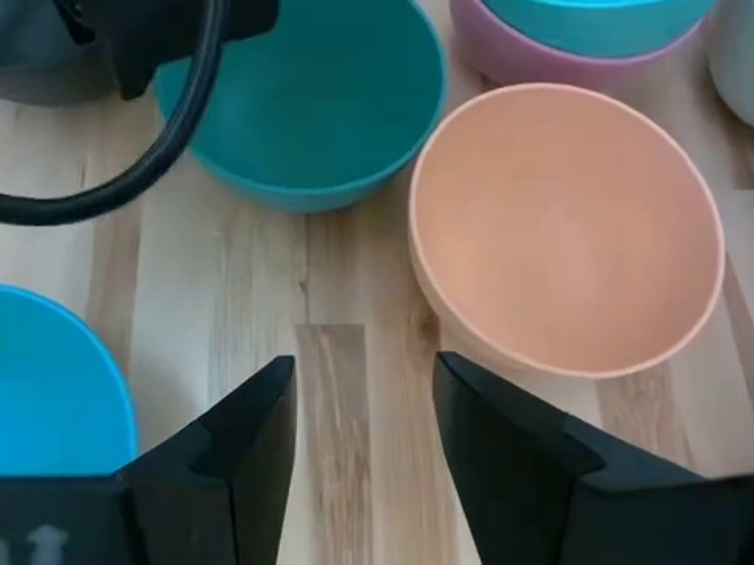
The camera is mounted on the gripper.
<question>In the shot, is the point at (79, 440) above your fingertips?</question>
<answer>no</answer>
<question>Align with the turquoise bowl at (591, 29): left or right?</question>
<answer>right</answer>
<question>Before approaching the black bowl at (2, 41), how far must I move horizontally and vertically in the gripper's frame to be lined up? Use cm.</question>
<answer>left: 20.5 cm / up: 9.2 cm</answer>
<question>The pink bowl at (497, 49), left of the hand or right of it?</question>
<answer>right</answer>
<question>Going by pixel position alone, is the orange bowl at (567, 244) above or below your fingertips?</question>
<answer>above</answer>
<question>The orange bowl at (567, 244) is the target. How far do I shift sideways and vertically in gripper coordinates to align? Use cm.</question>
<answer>right: 14.3 cm / down: 2.5 cm</answer>
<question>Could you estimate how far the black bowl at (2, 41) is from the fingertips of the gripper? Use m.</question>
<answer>0.335 m</answer>
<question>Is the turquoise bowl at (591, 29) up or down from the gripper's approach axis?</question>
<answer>up</answer>
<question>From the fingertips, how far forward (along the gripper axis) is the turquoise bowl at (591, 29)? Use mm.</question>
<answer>189 mm</answer>
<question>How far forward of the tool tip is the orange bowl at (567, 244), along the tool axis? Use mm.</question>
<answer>205 mm</answer>
